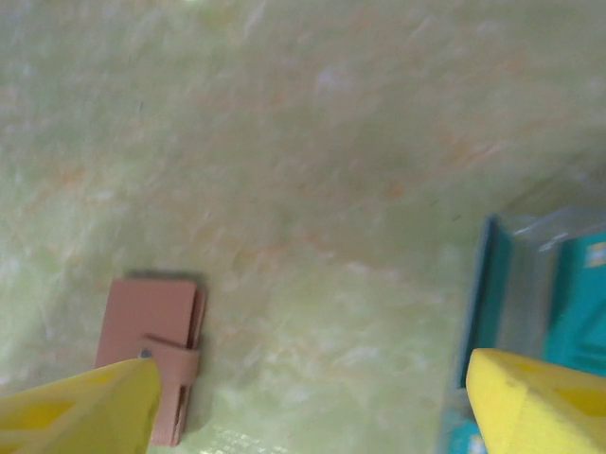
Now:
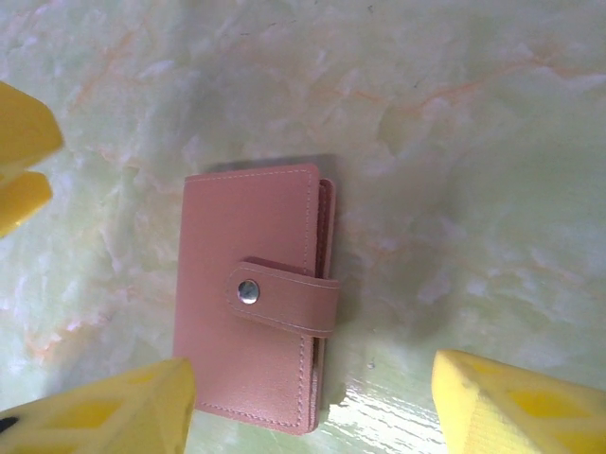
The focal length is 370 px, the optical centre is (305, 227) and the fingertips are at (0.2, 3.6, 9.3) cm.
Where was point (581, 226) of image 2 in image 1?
[320, 327]
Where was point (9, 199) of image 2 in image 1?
out of view
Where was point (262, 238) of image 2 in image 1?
[158, 323]
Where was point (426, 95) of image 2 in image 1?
[258, 248]
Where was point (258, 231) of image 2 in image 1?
[156, 318]
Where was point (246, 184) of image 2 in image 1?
[152, 289]
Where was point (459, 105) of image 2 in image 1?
[273, 256]
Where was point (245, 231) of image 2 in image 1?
[148, 318]
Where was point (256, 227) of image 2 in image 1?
[155, 316]
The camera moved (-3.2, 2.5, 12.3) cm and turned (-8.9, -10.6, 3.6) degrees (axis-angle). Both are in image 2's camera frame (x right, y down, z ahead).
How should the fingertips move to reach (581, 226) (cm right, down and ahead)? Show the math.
In image 1: (320, 327)
Lens distortion: small
Corrected for the turn = (320, 327) rotated by (8.9, 10.6, -3.6) degrees = (393, 266)
Disparity in x = 393 - 581 = -188 px
Pixels from centre = 393 - 305 = 88 px
Depth = (focal length · move right - pixels from centre · move ahead) / disparity = (370 · (-3.2) - 88 · 12.3) / (-188) = (-1184 - 1082.4) / (-188) = -2266.4 / (-188) = 12.1 cm
Right of the camera ≈ 9.2 cm
Down from the camera ≈ 0.0 cm
From the fingertips = (right, down, depth) - fingertips = (9.2, 0.0, 12.1) - (0.2, 3.6, 9.3) = (9.0, -3.6, 2.8) cm
Would the fingertips close on that exact spot? no
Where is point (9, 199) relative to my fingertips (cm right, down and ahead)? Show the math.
In image 1: out of view, so can't triangulate
Depth by eye ≈ 18.7 cm
Right of the camera ≈ -15.2 cm
Down from the camera ≈ -1.5 cm
From the fingertips = (right, down, depth) - fingertips = (-15.2, -1.5, 18.7) - (0.2, 3.6, 9.3) = (-15.4, -5.1, 9.4) cm
Would the fingertips close on that exact spot? no
